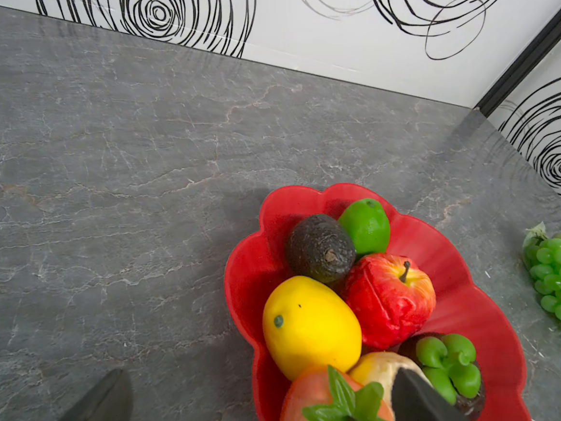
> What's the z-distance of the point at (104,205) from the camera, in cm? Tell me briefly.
28.0 cm.
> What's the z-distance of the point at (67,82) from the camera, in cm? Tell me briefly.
35.2 cm.
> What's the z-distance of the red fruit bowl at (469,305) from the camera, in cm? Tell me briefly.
31.4 cm.
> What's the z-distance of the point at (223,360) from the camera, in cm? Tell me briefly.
24.2 cm.
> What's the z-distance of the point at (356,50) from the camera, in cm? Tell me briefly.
62.1 cm.
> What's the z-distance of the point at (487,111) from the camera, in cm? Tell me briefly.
80.6 cm.
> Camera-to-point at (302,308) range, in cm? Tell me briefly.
That's 20.7 cm.
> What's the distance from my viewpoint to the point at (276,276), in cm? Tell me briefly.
28.0 cm or so.
